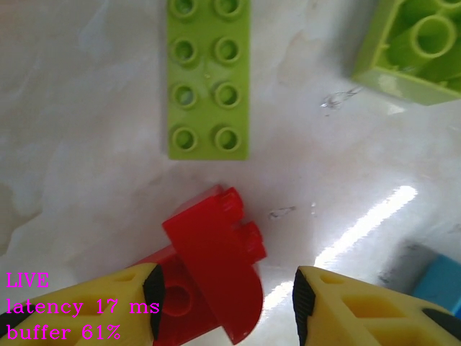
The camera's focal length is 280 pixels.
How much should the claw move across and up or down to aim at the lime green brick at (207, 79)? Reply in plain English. Lining up the fingers on the lime green brick at (207, 79) means moving them 0.8 cm to the left and 5.7 cm up.
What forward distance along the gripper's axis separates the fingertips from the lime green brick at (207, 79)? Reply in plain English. The remaining forward travel before the fingers are even with the lime green brick at (207, 79) is 4.3 cm.
